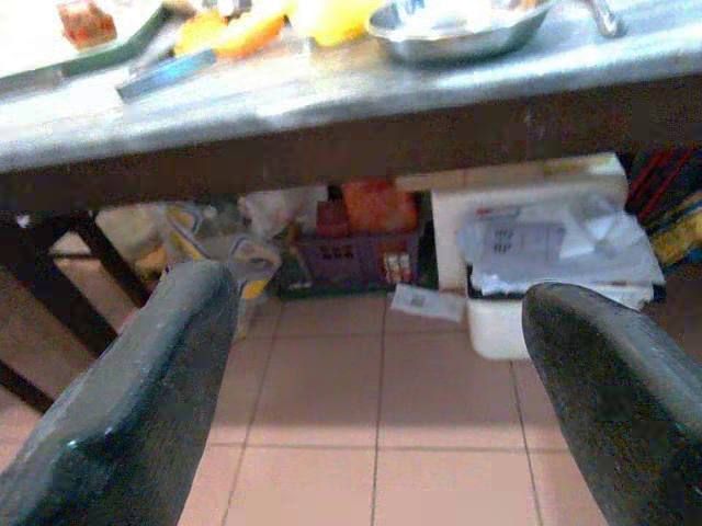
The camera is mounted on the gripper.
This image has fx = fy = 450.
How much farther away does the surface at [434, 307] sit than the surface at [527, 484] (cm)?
29.2 cm.
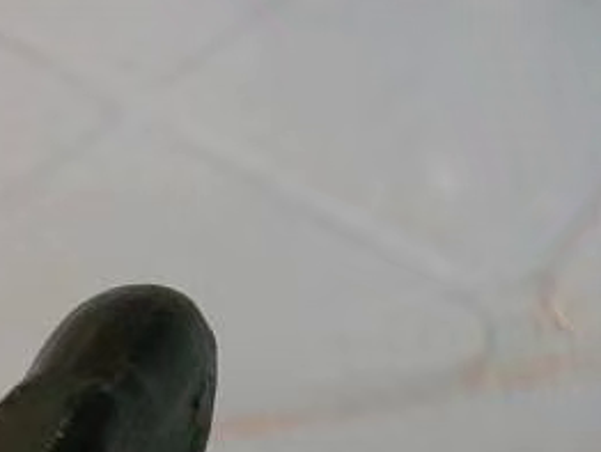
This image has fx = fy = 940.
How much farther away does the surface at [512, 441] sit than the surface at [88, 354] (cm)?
4.7 cm.
